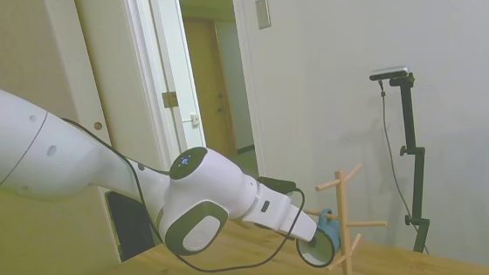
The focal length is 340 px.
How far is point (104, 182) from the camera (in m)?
0.556
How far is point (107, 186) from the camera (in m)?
0.567
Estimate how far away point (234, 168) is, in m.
0.576
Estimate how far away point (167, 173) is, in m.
0.649
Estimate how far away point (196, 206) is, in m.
0.542
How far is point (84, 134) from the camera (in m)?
0.462
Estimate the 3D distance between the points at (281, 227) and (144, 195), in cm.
25.3
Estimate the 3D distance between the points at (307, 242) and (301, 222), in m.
0.119
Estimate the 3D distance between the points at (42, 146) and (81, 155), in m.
0.044
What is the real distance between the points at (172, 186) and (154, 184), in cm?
9.4
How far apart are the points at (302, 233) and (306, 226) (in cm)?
1.5
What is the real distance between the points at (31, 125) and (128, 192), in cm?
22.2
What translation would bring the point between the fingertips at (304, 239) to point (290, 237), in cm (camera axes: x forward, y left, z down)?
1.1, 3.1, -0.2
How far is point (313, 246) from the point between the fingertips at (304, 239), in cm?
3.8
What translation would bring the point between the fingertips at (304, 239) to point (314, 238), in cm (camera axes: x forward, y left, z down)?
-3.6, -2.0, -0.9
